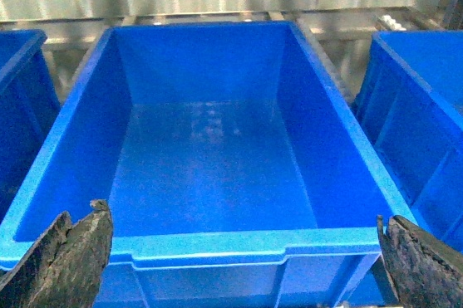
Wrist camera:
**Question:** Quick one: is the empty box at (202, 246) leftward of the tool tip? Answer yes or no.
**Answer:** yes

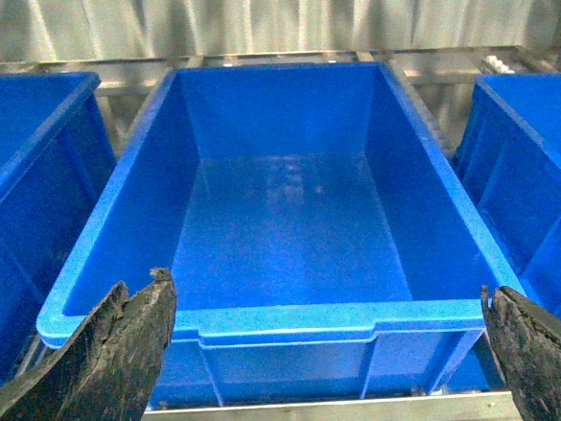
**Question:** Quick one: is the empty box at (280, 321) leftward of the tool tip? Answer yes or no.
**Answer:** yes

